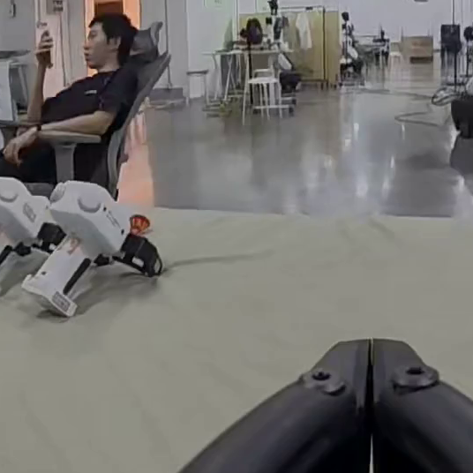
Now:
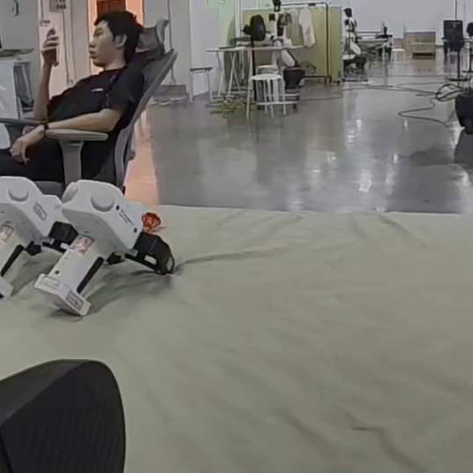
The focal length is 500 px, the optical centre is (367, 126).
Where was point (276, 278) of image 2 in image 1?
[263, 280]
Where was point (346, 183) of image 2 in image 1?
[343, 187]
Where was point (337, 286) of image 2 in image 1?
[324, 288]
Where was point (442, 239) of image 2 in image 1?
[431, 243]
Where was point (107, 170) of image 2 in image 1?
[100, 172]
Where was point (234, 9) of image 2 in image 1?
[231, 12]
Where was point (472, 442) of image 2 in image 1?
hidden
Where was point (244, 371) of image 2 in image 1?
[228, 372]
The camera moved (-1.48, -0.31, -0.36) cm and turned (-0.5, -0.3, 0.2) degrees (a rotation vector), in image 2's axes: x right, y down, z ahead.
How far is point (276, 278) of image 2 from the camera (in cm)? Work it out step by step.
Same point in image 1: (263, 280)
Lens distortion: too large to triangulate
Depth ≈ 75.1 cm
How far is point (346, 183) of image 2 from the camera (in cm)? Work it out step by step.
Same point in image 1: (343, 187)
Lens distortion: small
Corrected for the turn = (343, 187) rotated by (0.5, 0.3, -0.2) degrees = (346, 183)
Parallax in x = 346 - 346 = 0 px, too small to triangulate
Depth ≈ 304.7 cm
